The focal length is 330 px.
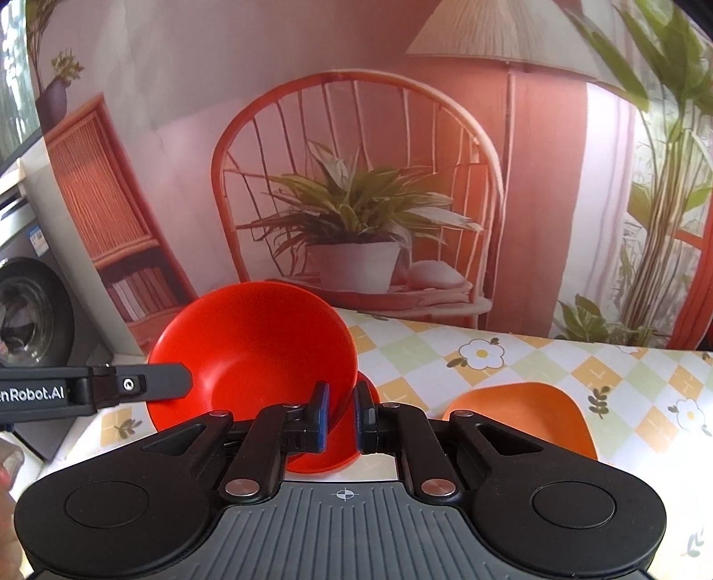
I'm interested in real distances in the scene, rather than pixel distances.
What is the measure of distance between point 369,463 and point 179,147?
18.58 inches

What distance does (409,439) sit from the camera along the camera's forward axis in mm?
77

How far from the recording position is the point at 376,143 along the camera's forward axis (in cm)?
37.2

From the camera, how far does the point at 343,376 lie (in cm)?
16.1

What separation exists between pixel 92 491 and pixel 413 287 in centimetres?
50.3

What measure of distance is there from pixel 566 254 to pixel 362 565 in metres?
0.513

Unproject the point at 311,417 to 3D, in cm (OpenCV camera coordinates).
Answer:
(-0.9, 3.3, 10.0)

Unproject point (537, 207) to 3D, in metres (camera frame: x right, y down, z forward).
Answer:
(0.267, -0.141, 0.379)

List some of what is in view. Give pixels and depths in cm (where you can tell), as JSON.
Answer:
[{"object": "washing machine", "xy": [31, 312]}, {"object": "orange plate", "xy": [526, 415], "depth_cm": 28.7}]

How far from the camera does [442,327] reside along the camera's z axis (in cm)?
43.2

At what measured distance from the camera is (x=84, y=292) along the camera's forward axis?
1.084 metres

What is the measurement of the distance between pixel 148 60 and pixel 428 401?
0.569 meters

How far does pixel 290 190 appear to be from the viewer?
439 millimetres

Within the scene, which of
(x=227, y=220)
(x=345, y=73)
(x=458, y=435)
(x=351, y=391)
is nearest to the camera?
(x=458, y=435)

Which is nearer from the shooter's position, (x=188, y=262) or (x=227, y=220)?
(x=227, y=220)

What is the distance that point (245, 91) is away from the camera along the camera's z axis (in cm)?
33.8

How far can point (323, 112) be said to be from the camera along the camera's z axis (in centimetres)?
35.0

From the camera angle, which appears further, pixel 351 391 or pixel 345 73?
pixel 345 73
